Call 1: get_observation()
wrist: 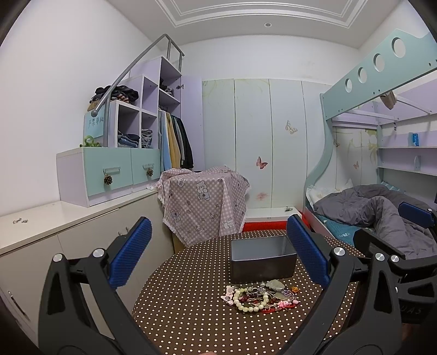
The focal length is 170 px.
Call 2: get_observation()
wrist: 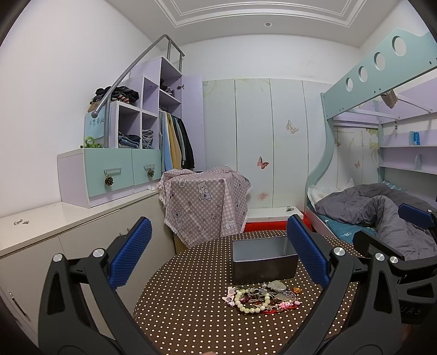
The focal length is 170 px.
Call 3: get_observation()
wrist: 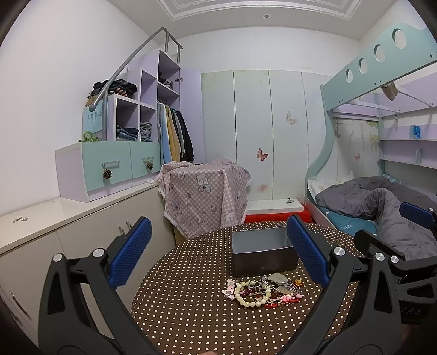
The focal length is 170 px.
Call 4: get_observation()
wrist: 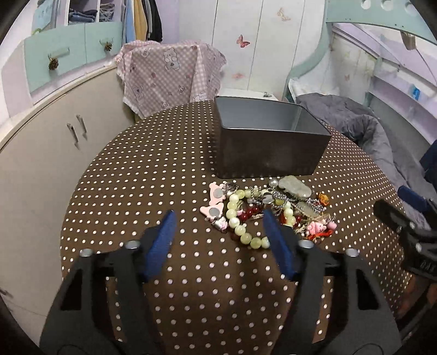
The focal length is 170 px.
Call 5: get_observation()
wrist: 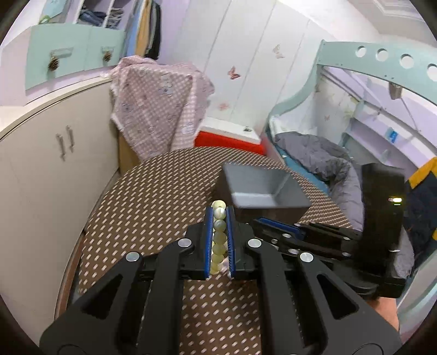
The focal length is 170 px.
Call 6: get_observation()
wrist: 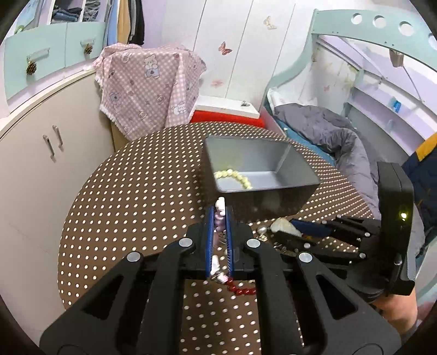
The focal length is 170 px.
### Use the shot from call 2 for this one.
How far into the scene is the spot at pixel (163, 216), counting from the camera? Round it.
1.1 m

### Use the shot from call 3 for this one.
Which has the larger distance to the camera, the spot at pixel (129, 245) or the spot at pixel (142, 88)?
the spot at pixel (142, 88)

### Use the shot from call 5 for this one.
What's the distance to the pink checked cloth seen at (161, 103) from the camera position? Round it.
0.8 m

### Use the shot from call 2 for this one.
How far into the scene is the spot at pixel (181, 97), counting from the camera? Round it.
1.7 m

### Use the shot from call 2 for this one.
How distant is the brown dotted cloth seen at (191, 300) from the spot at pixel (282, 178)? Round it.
1.6 m

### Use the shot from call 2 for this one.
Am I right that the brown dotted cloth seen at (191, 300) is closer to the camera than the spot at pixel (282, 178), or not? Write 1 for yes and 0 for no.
1

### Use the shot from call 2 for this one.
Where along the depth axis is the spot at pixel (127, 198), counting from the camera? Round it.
0.9 m

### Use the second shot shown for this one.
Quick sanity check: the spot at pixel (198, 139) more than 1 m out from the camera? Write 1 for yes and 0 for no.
1

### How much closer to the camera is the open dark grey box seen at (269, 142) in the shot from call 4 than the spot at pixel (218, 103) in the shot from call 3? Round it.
1.6 m

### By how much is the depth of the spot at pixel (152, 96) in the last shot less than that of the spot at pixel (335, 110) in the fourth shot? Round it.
0.3 m

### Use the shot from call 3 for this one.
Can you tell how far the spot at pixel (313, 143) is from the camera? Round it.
1.6 m

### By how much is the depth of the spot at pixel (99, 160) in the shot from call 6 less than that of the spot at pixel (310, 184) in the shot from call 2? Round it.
0.8 m

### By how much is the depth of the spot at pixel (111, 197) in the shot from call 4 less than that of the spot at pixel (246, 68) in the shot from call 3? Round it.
1.5 m

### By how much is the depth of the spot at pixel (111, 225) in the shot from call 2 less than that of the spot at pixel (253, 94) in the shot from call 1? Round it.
1.1 m

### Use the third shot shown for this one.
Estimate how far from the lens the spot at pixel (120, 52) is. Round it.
1.1 m

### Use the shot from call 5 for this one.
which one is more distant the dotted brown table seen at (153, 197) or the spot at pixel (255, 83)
the spot at pixel (255, 83)

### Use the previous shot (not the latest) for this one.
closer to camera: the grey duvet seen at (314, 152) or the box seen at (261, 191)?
the box

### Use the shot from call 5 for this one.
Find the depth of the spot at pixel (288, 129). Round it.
1.6 m

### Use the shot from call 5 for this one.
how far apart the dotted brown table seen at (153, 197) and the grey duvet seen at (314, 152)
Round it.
1.4 m

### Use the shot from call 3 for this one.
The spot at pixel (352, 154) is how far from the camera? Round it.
1.5 m

